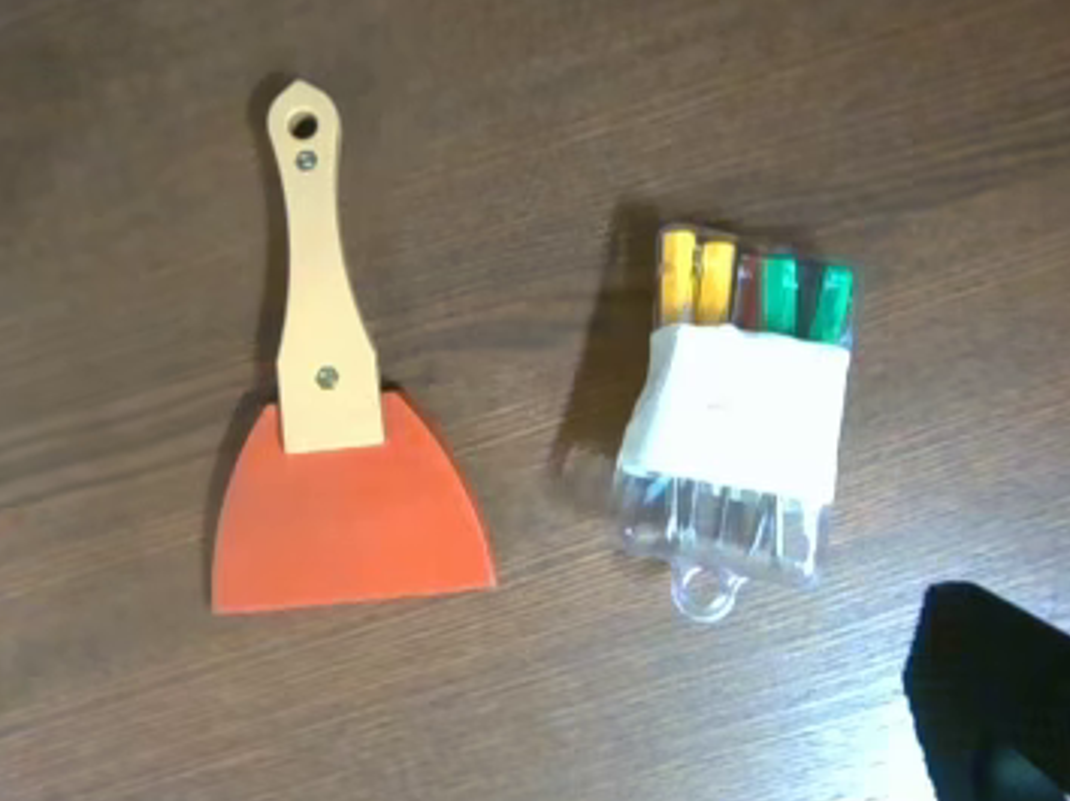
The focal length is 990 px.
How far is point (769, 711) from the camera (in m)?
0.334
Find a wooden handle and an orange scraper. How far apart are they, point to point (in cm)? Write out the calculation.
Wooden handle: pixel (324, 367), depth ~ 33.6 cm
Orange scraper: pixel (352, 530), depth ~ 33.8 cm
Offset across the image ~ 5.7 cm
Depth offset = 33.8 - 33.6 = 0.2 cm
Total distance = sqrt(offset across the image**2 + depth offset**2) = sqrt(5.7**2 + 0.2**2) = 5.7 cm
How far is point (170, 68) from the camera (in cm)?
36.9
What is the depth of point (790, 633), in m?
0.337
